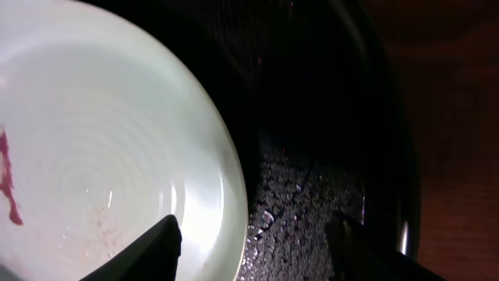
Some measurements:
Prompt: lateral/vertical alignment correction for the plate at [118, 158]
(a) right 2 inches, up 1 inch
(b) left 2 inches, up 1 inch
Response: b

Prompt: What's the forward offset of the plate at [118, 158] from the fingertips along the tool axis? Answer in inches. A rough figure will do.
Response: 1 inch

